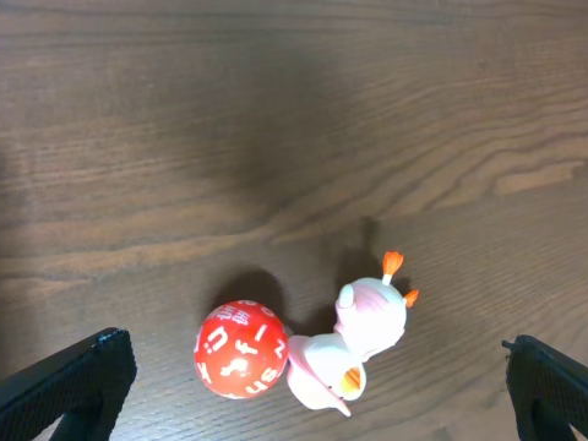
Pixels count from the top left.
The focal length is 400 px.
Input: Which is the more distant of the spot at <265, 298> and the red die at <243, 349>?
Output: The spot at <265, 298> lies farther out.
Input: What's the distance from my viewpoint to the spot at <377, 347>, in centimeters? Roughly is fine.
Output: Depth: 28 centimeters.
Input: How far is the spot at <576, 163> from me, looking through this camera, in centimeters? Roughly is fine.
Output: About 41 centimeters.
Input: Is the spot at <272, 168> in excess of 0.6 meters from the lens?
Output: No.
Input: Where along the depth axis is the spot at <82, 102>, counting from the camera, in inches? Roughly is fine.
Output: Approximately 13 inches.
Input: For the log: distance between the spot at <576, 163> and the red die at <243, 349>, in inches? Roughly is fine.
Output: I'd say 16 inches.
